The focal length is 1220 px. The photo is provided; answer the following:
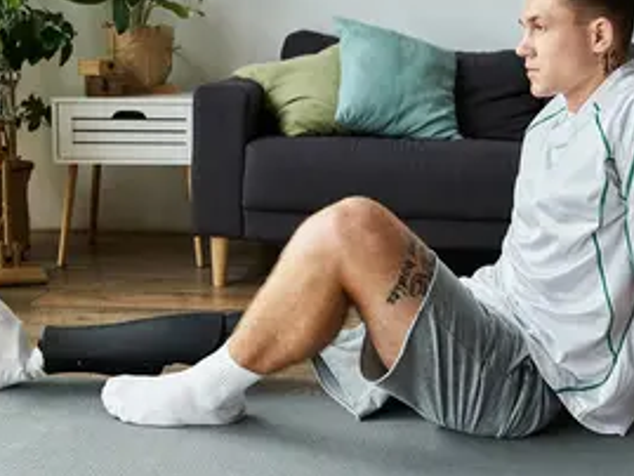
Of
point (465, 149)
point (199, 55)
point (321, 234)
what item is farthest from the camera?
point (199, 55)

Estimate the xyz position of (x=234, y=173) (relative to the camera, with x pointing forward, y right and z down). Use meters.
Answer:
(3.60, -0.24, -0.19)

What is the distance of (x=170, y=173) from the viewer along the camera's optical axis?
15.0 feet

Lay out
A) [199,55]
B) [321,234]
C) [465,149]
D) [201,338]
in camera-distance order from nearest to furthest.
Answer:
1. [321,234]
2. [201,338]
3. [465,149]
4. [199,55]

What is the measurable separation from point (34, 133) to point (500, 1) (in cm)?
179

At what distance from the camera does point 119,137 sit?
3.91 m

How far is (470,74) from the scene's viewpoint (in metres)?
3.98

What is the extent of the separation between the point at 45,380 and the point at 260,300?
72 centimetres

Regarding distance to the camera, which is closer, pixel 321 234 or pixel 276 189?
pixel 321 234

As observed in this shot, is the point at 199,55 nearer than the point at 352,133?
No

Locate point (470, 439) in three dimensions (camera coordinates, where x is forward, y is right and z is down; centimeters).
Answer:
(221, 28, 36)

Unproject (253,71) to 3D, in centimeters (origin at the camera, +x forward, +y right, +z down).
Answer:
(387, -20, -53)

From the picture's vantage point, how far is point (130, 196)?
4.60 metres

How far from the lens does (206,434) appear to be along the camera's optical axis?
88.1 inches

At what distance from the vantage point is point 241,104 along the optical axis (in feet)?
11.8

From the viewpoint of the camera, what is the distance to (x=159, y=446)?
2.18 m

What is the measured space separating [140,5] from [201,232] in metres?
0.98

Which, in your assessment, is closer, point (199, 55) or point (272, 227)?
point (272, 227)

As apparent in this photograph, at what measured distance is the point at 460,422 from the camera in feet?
7.09

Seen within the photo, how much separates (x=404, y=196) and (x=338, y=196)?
19cm

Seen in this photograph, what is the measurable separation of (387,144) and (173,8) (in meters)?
1.02

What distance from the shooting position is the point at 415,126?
3720mm

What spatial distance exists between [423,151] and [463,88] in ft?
1.76
